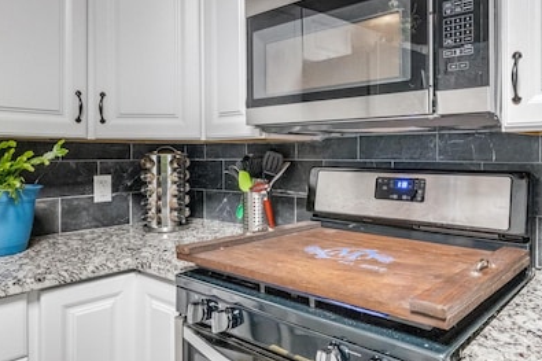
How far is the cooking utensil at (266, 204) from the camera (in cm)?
171.3
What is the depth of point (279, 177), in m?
1.785
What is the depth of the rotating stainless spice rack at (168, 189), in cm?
193.2
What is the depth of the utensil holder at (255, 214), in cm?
170.8
